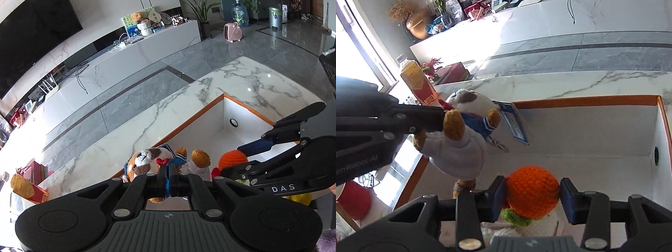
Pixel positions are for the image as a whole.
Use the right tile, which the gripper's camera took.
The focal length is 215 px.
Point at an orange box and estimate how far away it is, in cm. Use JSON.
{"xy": [594, 102], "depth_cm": 23.6}
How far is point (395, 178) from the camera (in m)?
0.436
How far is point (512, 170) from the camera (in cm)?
34.6
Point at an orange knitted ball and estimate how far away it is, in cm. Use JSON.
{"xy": [531, 193], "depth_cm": 12.3}
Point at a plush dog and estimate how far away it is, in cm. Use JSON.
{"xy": [460, 136], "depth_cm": 15.2}
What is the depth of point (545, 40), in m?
1.631
